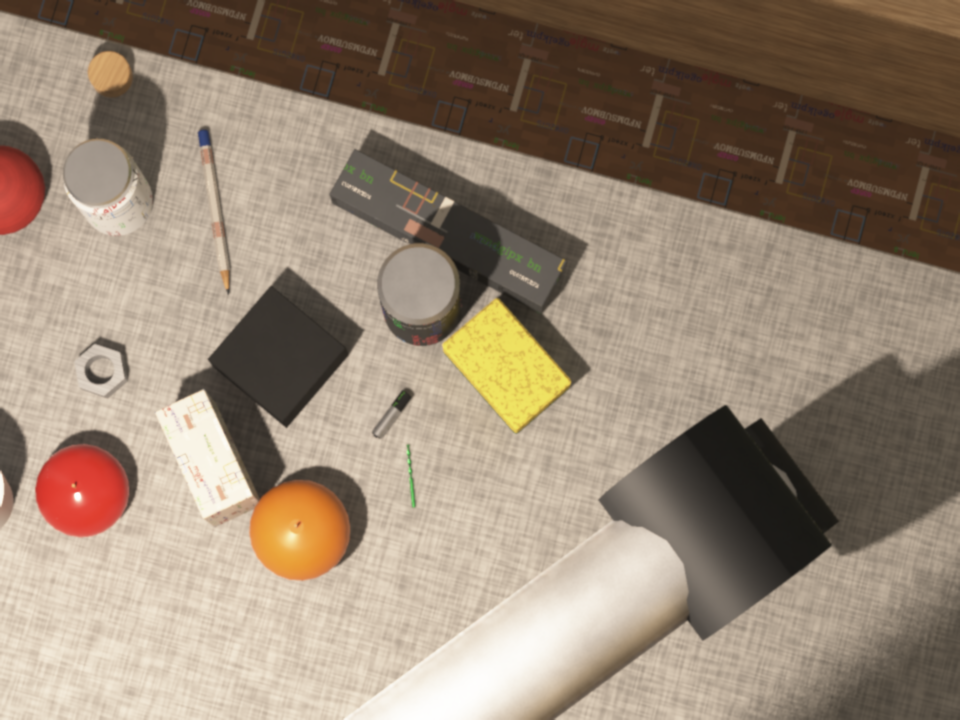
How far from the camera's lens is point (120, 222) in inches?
83.11

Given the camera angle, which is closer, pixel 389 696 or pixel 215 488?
pixel 389 696

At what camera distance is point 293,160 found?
2173 millimetres

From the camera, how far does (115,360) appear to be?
6.983 ft

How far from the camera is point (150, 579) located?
212.3 centimetres

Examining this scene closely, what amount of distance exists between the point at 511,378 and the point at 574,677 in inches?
27.44

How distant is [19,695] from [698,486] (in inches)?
34.57

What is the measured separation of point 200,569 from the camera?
2.12 metres

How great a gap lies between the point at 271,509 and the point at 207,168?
306 millimetres

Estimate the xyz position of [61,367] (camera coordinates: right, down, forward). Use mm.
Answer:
(-351, 6, 2148)

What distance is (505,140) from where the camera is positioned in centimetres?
303.6

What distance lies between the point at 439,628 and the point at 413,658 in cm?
3.3

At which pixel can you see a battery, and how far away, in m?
[391,414], 2.131 m

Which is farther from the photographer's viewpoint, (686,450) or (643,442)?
(643,442)

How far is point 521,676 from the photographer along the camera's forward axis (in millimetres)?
1425

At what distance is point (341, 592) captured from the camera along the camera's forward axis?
2.12 m

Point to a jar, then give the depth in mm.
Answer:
(107, 187), 2048 mm

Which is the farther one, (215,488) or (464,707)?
(215,488)

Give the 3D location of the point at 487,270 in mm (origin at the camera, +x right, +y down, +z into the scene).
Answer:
(6, -74, 2118)
